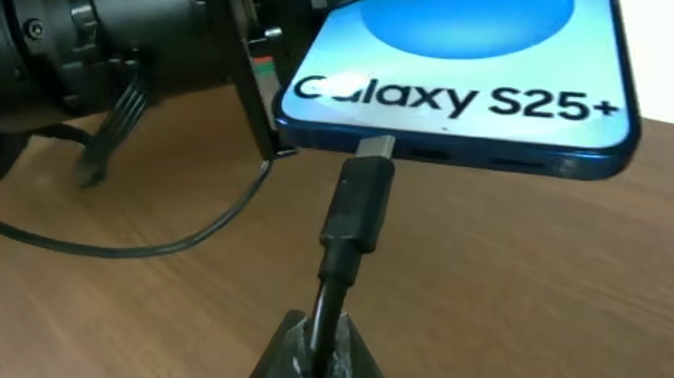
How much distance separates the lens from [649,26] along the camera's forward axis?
0.438 m

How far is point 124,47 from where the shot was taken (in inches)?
5.23

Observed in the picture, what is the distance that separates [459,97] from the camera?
0.101 meters

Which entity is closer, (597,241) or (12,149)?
(12,149)

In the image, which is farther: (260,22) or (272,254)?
(272,254)

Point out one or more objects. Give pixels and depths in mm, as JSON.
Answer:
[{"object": "charger", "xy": [357, 210], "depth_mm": 91}]

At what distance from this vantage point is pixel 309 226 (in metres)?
0.476

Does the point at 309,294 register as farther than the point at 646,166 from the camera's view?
No

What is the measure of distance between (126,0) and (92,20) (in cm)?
1.1

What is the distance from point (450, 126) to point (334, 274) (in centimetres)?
3.8

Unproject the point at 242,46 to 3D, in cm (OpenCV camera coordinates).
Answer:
(-2.8, -4.2, 13.4)

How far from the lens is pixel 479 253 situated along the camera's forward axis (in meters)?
0.415

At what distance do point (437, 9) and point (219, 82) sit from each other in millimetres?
72

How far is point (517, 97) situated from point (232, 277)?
1.268 ft

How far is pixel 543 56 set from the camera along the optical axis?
10.5cm

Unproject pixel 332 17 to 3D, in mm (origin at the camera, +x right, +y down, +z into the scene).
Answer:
(-1, -48, 128)

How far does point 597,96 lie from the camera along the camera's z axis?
0.095 m

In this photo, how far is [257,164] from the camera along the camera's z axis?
0.567 metres
